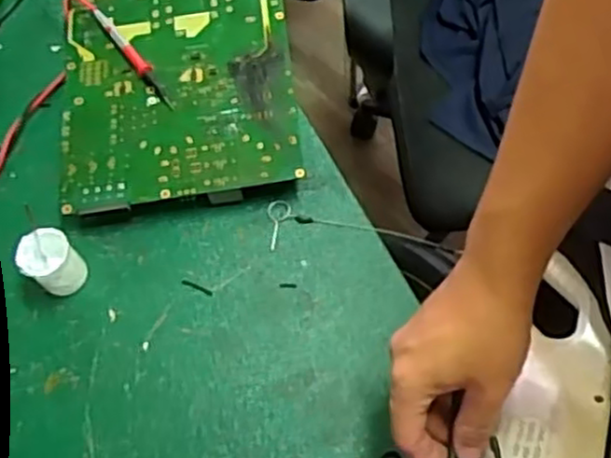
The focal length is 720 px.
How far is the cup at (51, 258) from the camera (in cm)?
56.1
